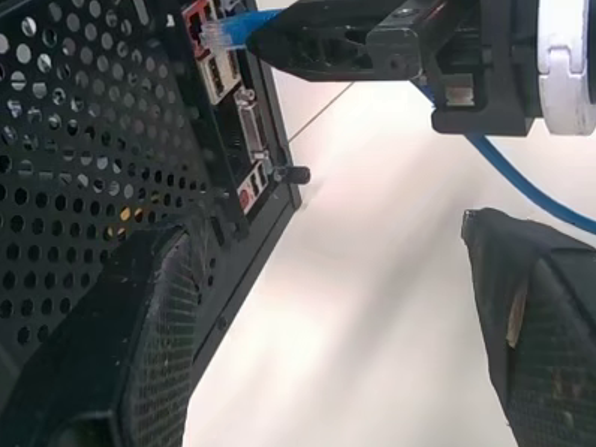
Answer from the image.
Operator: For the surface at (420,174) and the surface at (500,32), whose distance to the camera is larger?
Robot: The surface at (420,174)
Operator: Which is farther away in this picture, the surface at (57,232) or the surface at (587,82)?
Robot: The surface at (57,232)
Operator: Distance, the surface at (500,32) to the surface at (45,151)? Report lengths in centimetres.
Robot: 12.8 cm
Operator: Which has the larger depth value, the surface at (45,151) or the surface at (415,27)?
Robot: The surface at (45,151)
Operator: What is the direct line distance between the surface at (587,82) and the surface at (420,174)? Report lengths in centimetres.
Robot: 18.7 cm
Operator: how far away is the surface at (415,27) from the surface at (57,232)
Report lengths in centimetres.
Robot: 11.8 cm
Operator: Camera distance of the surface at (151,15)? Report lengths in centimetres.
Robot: 20.0 cm
